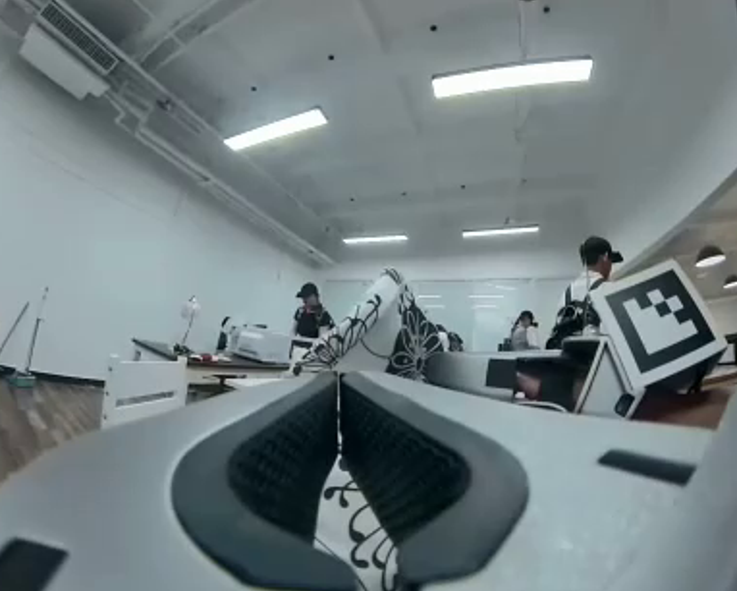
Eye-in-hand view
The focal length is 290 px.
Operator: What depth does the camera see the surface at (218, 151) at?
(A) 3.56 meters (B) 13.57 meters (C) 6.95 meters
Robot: (A) 3.56 meters
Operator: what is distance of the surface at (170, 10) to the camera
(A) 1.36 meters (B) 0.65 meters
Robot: (A) 1.36 meters
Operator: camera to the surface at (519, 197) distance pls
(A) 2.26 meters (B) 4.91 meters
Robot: (B) 4.91 meters
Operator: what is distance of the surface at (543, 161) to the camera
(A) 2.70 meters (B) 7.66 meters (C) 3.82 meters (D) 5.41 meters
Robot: (C) 3.82 meters
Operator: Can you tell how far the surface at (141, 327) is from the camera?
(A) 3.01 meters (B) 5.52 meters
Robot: (A) 3.01 meters
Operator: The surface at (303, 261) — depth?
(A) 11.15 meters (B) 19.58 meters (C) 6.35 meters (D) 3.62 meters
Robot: (C) 6.35 meters
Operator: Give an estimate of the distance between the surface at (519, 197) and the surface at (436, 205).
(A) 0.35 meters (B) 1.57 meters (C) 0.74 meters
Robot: (B) 1.57 meters
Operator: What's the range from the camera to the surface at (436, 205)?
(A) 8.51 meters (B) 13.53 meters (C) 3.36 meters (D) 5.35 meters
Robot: (D) 5.35 meters
